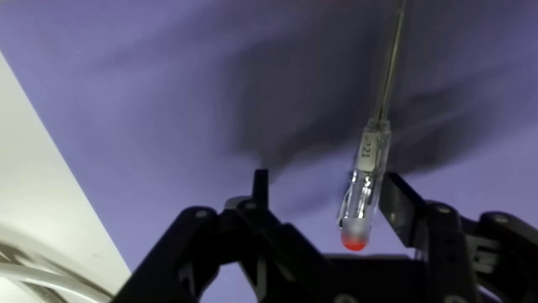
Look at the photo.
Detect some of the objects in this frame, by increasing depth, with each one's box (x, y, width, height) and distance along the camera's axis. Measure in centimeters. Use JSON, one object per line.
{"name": "purple mat", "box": [0, 0, 538, 269], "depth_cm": 16.5}
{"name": "clear screwdriver", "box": [338, 0, 69, 251], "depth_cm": 17.2}
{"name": "white cable", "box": [0, 263, 111, 40], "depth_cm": 19.7}

